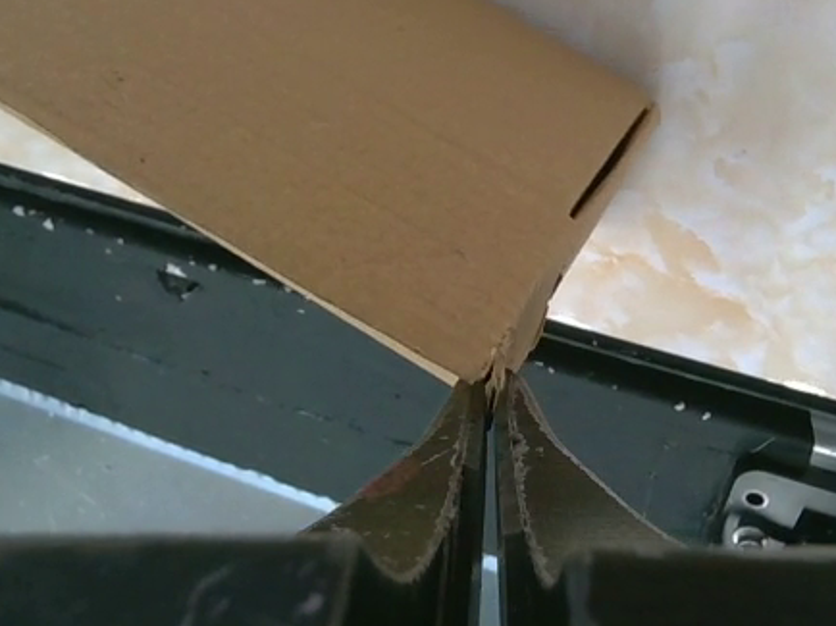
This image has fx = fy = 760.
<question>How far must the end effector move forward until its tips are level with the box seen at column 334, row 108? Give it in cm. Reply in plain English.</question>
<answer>4.9 centimetres from the fingertips.</answer>
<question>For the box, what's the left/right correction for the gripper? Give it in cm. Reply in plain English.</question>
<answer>I'd say 3.3 centimetres to the left.</answer>
